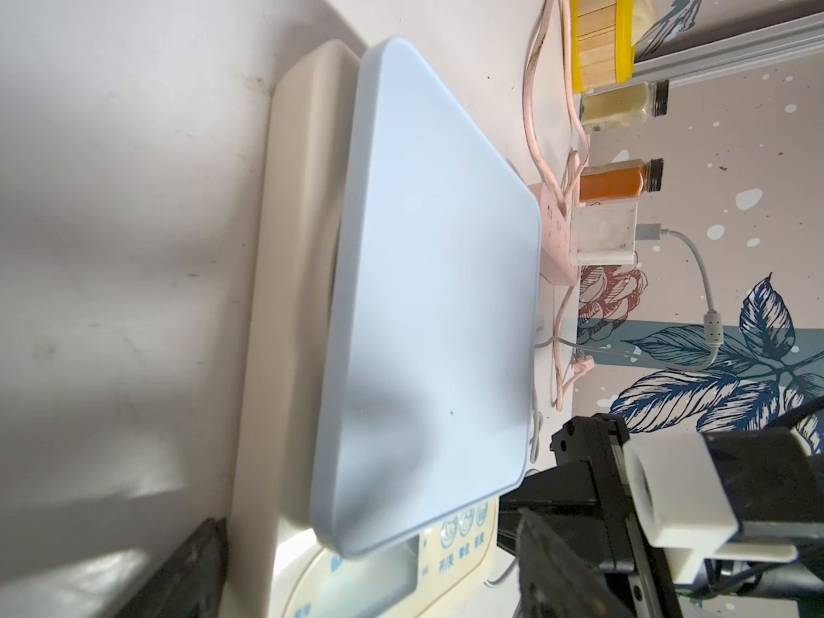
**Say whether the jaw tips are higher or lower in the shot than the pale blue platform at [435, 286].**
lower

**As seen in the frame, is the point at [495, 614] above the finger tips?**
no

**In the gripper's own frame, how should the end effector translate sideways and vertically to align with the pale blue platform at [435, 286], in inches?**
right: 0.8; up: 1.8

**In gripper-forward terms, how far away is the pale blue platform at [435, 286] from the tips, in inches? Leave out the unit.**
1.7

